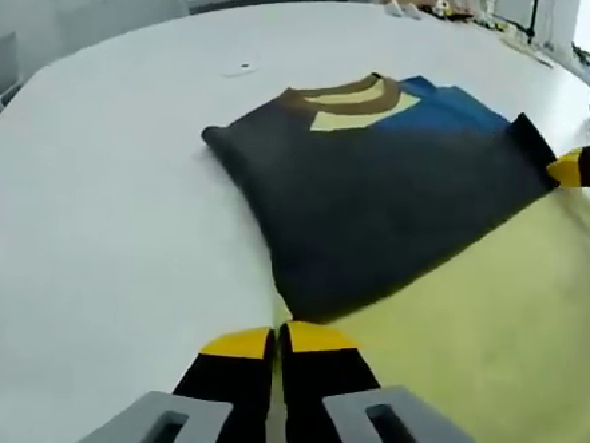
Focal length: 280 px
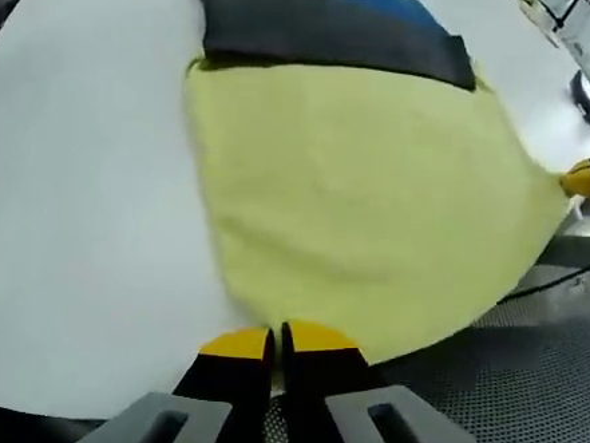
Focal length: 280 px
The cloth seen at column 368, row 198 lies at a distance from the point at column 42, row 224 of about 224 mm.
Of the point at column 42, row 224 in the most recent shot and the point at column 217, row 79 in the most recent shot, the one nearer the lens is the point at column 42, row 224 in the most recent shot.
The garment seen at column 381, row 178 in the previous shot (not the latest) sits 176 mm from the camera.
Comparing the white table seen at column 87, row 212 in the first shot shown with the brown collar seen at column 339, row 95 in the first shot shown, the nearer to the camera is the white table.
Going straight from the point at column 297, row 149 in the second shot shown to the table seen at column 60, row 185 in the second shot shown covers 168 mm.
